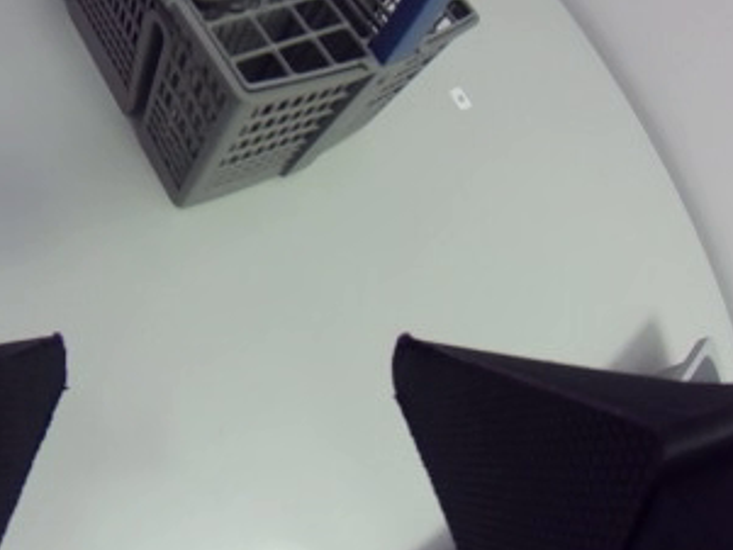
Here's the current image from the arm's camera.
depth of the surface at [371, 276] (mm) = 325
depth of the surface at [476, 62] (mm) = 433
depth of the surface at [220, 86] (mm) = 181
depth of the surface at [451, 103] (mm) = 401
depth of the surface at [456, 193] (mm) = 377
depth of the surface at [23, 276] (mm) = 229
